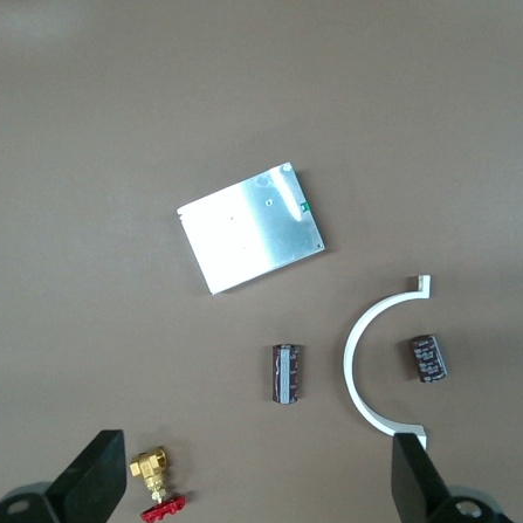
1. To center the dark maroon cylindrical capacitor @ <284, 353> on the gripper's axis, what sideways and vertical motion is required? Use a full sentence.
The in-plane displacement from the gripper axis to the dark maroon cylindrical capacitor @ <284, 353> amounts to 0.3 inches to the right and 1.6 inches down.
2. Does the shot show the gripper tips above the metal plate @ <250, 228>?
No.
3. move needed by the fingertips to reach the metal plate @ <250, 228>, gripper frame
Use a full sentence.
The hand-frame displacement from the fingertips to the metal plate is 1.1 inches to the left, 3.7 inches up and 12.8 inches forward.
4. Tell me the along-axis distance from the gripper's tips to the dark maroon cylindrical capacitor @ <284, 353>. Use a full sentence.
Counting only the direction the gripper points, the dark maroon cylindrical capacitor @ <284, 353> is ahead of the jaw tips by 12.9 inches.
